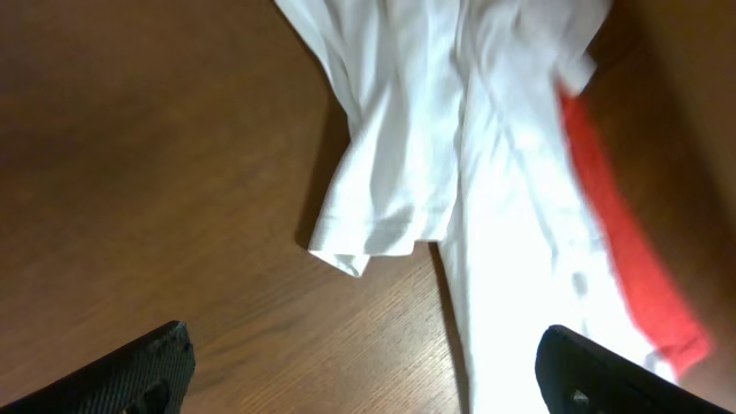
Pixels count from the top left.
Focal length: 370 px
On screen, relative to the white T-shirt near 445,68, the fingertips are lower.
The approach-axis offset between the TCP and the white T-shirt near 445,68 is 7.5 inches.
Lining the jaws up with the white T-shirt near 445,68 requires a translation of 2.1 inches to the right and 2.0 inches up.
